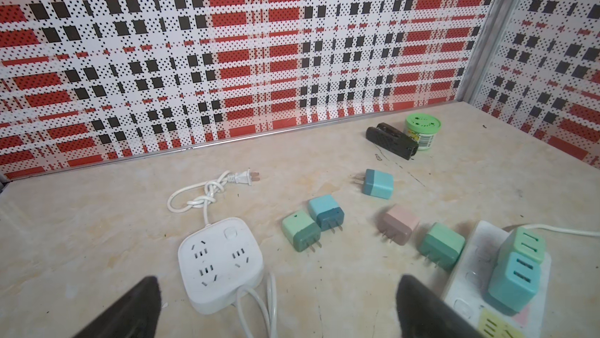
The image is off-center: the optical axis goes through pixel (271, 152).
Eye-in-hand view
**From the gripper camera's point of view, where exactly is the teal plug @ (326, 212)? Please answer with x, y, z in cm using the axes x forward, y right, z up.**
(36.7, 7.4, -8.5)

